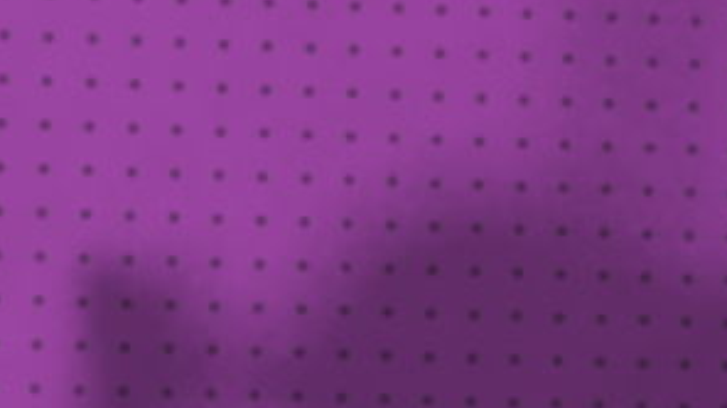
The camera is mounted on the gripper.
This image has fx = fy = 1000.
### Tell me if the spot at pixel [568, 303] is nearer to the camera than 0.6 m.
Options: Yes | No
Yes

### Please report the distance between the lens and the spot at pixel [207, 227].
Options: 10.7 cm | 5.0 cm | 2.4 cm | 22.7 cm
22.7 cm

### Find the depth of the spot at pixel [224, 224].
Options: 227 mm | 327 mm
227 mm

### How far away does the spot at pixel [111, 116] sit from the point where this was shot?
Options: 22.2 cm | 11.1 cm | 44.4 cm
22.2 cm

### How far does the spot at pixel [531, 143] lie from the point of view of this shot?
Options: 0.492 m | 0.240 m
0.240 m

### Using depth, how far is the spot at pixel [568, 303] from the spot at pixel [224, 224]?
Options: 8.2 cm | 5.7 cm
8.2 cm

